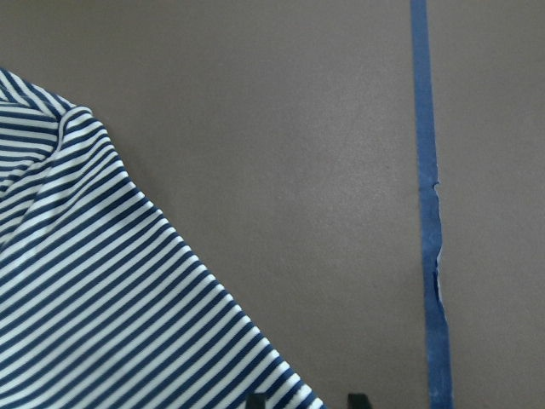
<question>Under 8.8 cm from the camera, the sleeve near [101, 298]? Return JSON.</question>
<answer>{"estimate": false}</answer>
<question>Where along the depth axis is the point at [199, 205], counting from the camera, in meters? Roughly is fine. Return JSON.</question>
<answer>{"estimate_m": 0.20}</answer>
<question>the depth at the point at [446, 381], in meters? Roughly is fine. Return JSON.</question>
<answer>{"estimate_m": 0.16}</answer>
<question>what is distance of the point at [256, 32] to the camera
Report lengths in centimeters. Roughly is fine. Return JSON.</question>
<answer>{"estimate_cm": 24}</answer>
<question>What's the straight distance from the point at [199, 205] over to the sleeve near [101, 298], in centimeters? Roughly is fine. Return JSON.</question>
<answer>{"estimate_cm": 6}</answer>
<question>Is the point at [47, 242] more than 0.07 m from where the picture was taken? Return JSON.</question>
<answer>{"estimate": true}</answer>
